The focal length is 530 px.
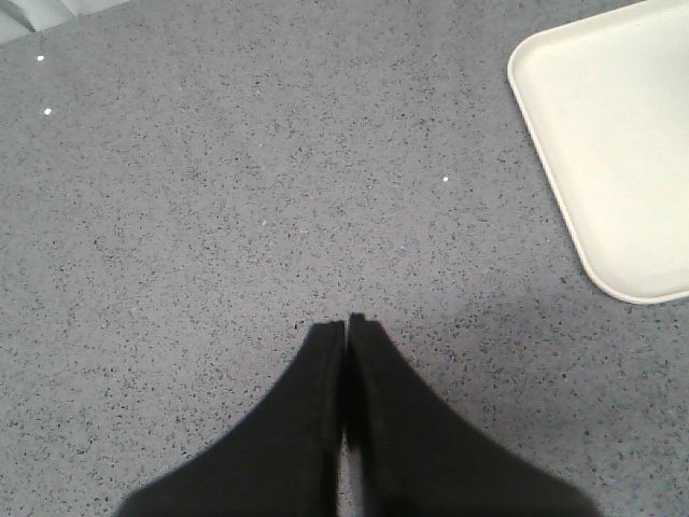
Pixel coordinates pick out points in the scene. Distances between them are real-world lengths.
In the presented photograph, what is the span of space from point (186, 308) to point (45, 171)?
0.21 m

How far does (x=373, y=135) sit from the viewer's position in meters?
0.43

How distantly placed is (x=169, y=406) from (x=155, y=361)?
3.6 cm

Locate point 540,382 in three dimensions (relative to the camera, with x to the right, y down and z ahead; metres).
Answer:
(0.120, 0.091, 0.326)

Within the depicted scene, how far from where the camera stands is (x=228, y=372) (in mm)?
374

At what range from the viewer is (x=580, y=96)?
395mm

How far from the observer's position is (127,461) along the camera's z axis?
1.198 ft

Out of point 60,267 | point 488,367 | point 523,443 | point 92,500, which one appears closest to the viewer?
point 523,443

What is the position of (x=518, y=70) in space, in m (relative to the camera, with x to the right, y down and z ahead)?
(0.134, -0.127, 0.412)

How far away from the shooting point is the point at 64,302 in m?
0.43

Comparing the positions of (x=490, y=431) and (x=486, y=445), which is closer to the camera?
(x=486, y=445)

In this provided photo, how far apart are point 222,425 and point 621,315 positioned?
269 mm

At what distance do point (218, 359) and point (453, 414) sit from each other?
326 mm

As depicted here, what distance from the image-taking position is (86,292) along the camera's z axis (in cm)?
42.9

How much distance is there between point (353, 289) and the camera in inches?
14.88

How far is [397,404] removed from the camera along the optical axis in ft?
0.27

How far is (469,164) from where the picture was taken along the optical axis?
0.40 m

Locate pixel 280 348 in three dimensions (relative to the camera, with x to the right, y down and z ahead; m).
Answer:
(-0.046, 0.080, 0.372)

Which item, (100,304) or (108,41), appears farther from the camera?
(108,41)

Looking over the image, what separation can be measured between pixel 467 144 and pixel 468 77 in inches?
2.52

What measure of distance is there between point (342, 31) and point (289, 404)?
450 mm

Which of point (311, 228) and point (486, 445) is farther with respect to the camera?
point (311, 228)

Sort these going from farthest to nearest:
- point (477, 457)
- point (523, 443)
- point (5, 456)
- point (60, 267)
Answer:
point (60, 267)
point (5, 456)
point (523, 443)
point (477, 457)
